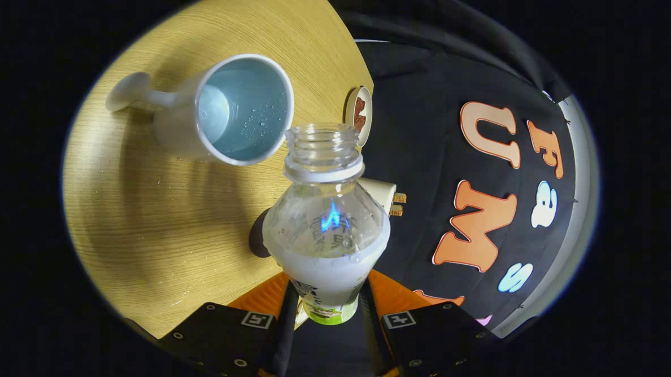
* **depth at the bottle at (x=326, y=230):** 7 centimeters
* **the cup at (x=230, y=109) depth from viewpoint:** 14 centimeters
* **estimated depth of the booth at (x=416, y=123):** 65 centimeters
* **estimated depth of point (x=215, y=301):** 17 centimeters
